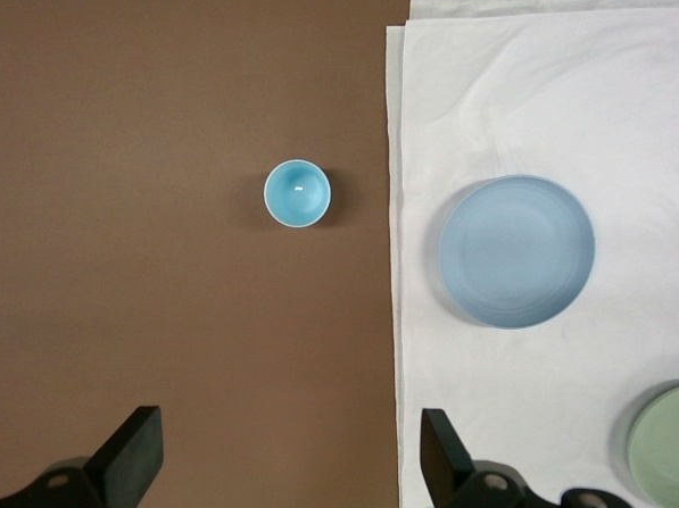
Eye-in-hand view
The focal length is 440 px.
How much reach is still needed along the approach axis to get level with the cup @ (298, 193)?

42.1 cm.

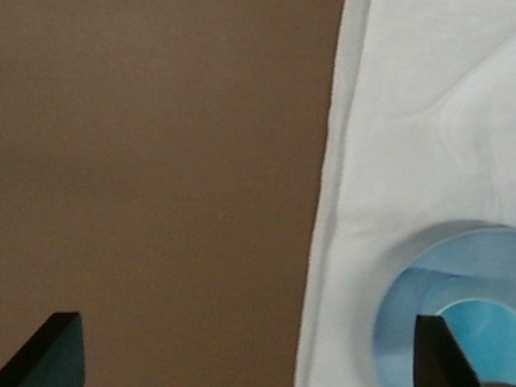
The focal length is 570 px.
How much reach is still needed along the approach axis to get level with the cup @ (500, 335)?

28.3 cm.

